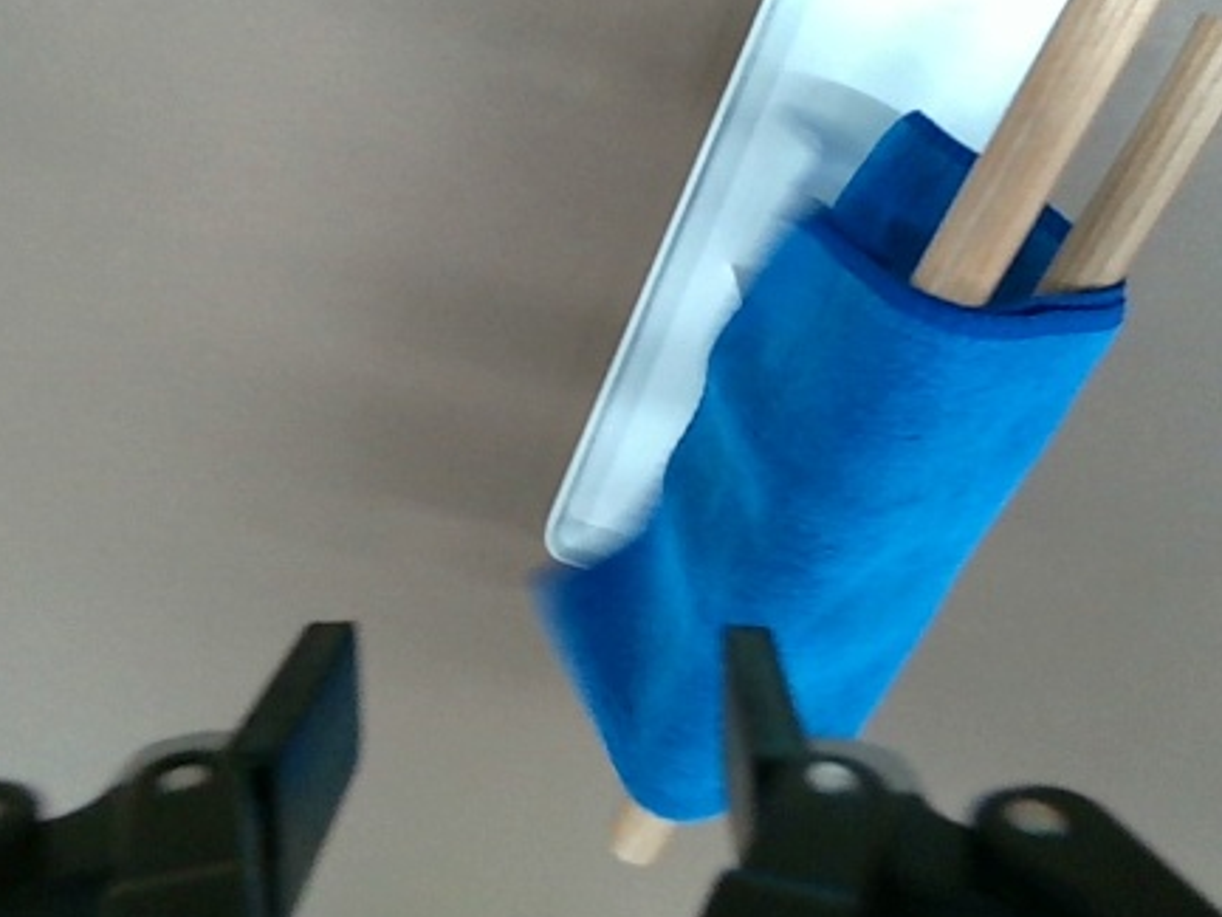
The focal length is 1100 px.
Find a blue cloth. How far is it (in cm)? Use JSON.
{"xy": [873, 418], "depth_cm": 22.6}
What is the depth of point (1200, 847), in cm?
46.1
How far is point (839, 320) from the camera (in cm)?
23.4
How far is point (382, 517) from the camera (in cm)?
39.2
